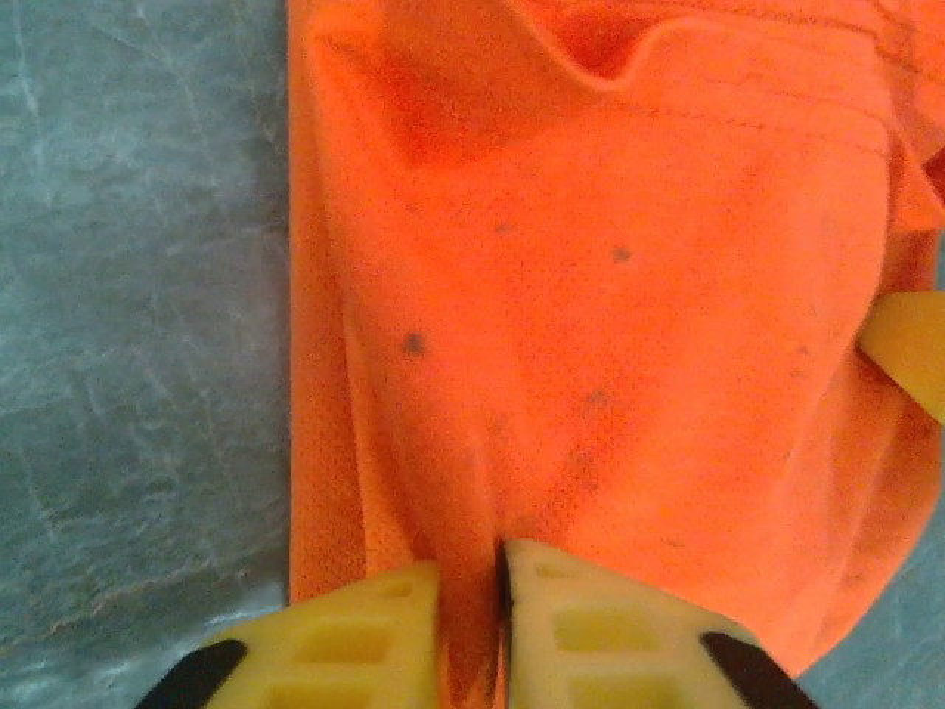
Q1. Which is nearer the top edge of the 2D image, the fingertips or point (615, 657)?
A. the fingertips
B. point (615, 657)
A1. A

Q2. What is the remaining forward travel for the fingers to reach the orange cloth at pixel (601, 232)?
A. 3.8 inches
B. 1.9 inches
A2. B

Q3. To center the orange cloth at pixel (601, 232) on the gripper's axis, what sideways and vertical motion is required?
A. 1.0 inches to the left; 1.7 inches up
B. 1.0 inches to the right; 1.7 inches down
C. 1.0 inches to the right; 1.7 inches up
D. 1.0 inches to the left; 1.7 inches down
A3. C

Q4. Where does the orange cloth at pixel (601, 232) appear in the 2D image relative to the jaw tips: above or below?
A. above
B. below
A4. A

